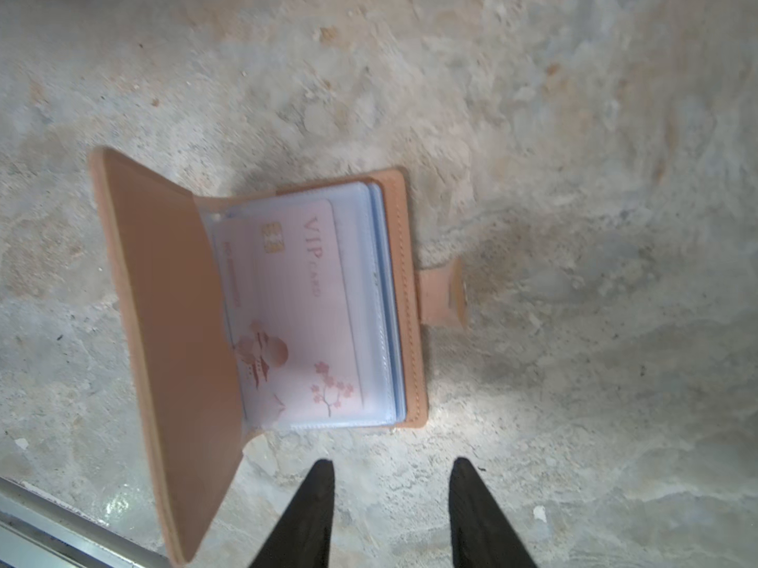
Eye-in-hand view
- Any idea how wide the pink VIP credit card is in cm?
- 5.4 centimetres
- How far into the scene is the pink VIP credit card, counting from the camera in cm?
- 15.5 centimetres
